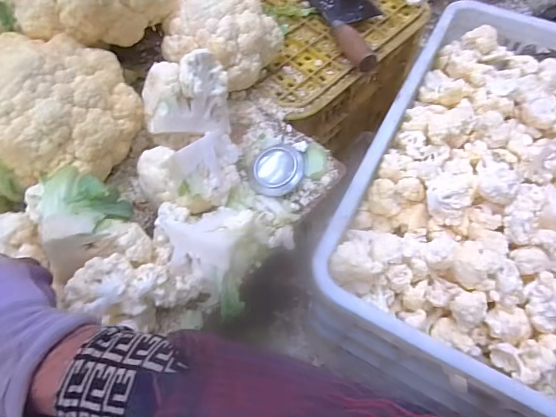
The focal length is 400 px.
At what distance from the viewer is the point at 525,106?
53.6cm

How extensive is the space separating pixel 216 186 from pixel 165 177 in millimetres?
51

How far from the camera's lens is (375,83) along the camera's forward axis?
648 mm

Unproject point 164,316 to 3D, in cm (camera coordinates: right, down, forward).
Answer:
(-11.0, 10.3, 39.7)

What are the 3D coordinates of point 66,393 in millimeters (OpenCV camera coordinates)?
(-116, 101, 228)

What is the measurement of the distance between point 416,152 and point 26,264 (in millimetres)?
429

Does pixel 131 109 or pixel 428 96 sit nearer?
pixel 131 109

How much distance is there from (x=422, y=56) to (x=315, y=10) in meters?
0.180

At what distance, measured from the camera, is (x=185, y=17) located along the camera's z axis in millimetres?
467

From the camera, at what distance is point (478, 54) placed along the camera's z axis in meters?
0.592

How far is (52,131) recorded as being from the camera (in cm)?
38.1

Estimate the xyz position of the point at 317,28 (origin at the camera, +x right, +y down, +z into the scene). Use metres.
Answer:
(0.059, -0.277, 0.601)

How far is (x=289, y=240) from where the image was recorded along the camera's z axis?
0.435 m

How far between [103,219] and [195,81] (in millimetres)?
165

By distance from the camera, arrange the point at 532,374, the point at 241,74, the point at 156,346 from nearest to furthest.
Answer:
the point at 156,346 → the point at 532,374 → the point at 241,74

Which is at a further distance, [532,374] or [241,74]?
[241,74]

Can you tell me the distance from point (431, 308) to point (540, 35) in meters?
0.468

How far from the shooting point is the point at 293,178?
0.442 meters

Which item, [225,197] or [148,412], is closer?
[148,412]

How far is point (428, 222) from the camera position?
1.600ft

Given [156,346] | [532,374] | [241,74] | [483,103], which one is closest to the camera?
[156,346]

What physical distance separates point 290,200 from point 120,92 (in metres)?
0.223

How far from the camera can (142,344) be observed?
0.243 metres
